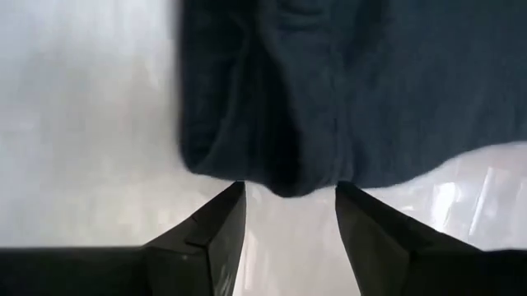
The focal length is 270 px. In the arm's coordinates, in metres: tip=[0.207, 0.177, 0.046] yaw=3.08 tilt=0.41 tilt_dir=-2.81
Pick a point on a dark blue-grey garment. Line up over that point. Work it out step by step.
Dark blue-grey garment: at (344, 70)
Spot straight below the gripper: (251, 164)
Offset right in the image ≈ 0.064 m
Offset up in the image ≈ 0.055 m
Image right, in the arm's axes = (cos(yaw), sin(yaw)) = (cos(3.08), sin(3.08)) = (-0.998, 0.062)
Image up, in the arm's axes = (-sin(yaw), cos(yaw)) = (-0.062, -0.998)
Move = offset right × image right + offset up × image up = 0.064 × (-0.998, 0.062) + 0.055 × (-0.062, -0.998) = (-0.067, -0.051) m
Goal = tip + move = (0.207, 0.177) + (-0.067, -0.051) = (0.140, 0.126) m
Length of the move = √((-0.067)² + (-0.051)²) = 0.084 m
Lined up already (within 0.02 m)? 0.084 ≥ 0.02, so no
